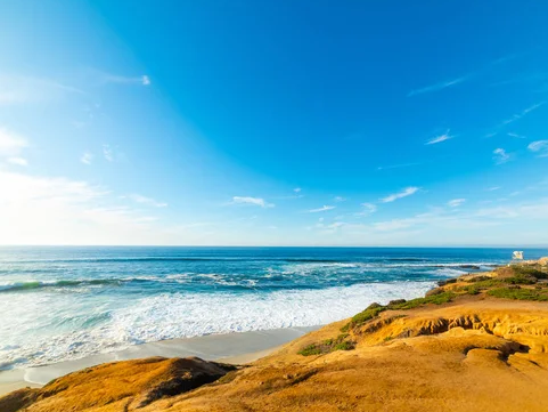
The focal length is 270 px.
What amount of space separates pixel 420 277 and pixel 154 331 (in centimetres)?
3772

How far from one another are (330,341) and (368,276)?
3221 cm

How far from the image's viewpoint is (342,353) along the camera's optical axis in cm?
830

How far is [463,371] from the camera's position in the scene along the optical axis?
6.36m

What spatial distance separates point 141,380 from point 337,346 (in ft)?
23.3

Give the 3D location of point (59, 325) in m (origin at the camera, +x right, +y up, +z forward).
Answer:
(-12.30, -6.98, 16.55)

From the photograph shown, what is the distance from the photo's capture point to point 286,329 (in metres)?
16.2

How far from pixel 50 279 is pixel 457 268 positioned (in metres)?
68.5

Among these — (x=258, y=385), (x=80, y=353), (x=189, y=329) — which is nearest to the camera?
(x=258, y=385)

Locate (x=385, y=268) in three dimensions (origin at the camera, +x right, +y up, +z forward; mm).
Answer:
(22027, -12484, 52308)

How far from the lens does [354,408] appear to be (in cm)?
488

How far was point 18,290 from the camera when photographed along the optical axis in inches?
1179

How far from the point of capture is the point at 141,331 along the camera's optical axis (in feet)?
50.4

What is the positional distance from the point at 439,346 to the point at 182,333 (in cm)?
1261

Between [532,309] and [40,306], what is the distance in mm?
31270

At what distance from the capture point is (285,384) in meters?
5.96

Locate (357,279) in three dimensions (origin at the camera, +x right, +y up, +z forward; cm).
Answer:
(1195, -1051, 3821)

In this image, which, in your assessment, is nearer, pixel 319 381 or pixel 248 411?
pixel 248 411

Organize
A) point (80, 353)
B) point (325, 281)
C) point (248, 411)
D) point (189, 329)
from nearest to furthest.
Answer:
point (248, 411)
point (80, 353)
point (189, 329)
point (325, 281)

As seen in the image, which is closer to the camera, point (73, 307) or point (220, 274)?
point (73, 307)

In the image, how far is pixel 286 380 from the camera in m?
6.10

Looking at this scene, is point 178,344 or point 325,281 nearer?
point 178,344

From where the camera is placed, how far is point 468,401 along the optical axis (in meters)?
5.06
